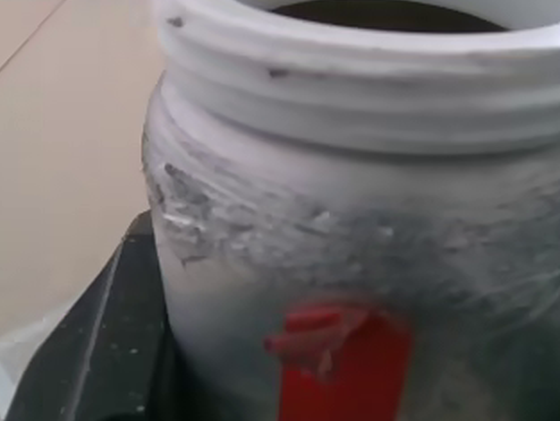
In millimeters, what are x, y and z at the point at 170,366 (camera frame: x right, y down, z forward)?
(-10, 14, 65)

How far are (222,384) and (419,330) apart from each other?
19 mm

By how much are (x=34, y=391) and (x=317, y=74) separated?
37 mm

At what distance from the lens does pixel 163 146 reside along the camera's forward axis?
0.06m

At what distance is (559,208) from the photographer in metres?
0.06

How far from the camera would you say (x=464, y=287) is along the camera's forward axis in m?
0.06

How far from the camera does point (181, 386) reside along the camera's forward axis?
68 mm

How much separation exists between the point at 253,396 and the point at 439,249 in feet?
0.07

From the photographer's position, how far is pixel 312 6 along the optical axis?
69 millimetres

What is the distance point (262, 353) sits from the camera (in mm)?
60

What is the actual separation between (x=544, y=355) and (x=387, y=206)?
0.066ft

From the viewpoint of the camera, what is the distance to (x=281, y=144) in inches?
2.11

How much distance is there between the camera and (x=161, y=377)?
0.209 feet

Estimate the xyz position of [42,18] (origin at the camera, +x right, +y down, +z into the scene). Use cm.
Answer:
(-20.9, -16.9, 60.7)

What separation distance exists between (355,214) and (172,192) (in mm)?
16

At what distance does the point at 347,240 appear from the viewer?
0.178 ft

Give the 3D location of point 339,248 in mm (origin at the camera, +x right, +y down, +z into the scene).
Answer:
(5, 3, 55)
